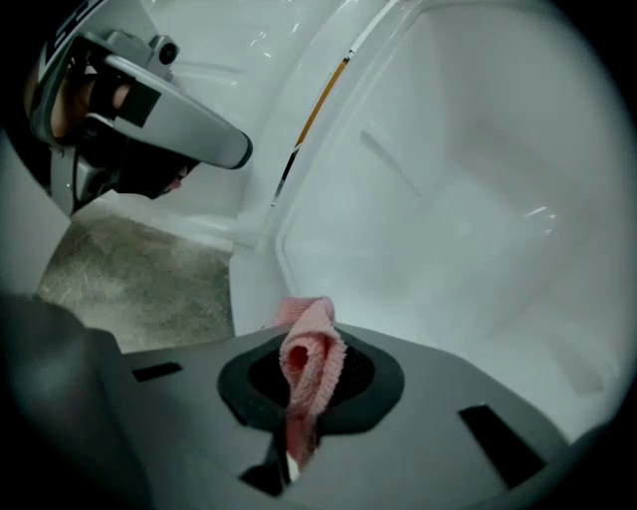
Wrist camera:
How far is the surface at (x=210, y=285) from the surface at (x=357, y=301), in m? 0.192 m
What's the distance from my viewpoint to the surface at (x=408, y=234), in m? 0.198 m
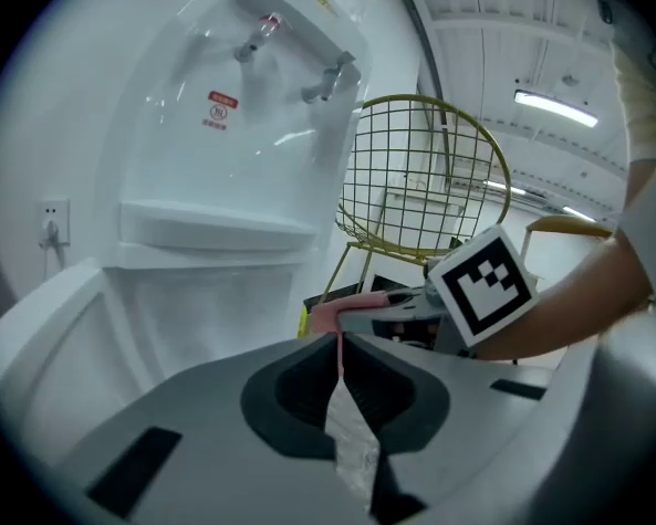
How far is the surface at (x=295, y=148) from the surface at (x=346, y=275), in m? 0.892 m
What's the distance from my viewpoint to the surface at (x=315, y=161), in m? 0.219 m
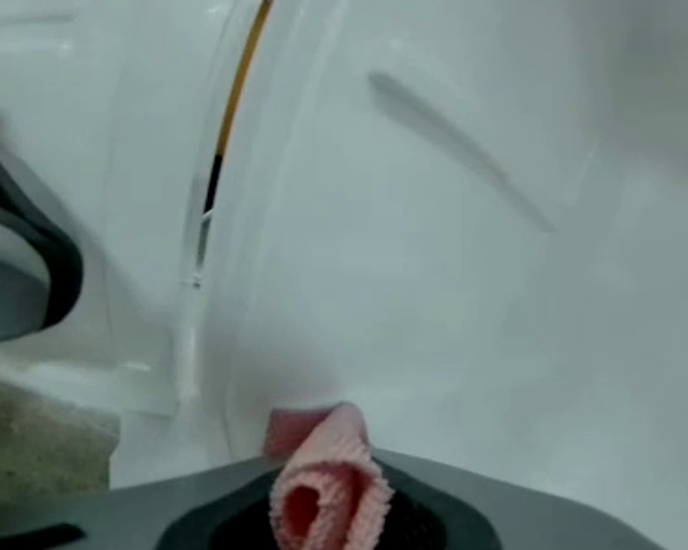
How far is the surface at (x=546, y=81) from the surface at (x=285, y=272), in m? 0.137 m
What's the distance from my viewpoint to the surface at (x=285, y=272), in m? 0.094 m
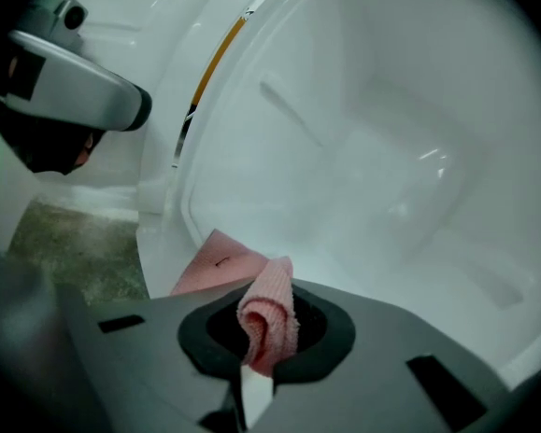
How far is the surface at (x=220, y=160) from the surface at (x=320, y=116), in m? 0.131 m
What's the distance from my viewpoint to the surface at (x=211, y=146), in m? 0.109 m
